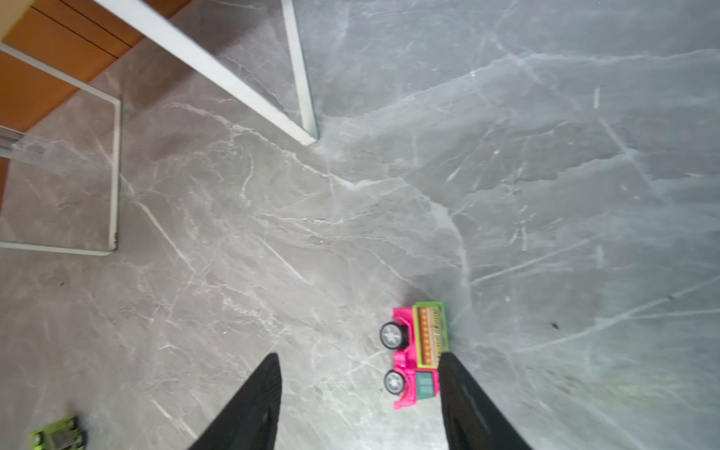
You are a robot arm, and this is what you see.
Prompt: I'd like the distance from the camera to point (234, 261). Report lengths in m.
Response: 0.242 m

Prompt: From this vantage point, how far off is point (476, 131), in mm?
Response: 175 mm

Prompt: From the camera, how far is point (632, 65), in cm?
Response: 14.6 cm

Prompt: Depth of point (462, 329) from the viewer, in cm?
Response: 16.3 cm

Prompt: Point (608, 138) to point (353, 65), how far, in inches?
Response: 7.0 in

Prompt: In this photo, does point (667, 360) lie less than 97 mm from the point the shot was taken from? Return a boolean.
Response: False

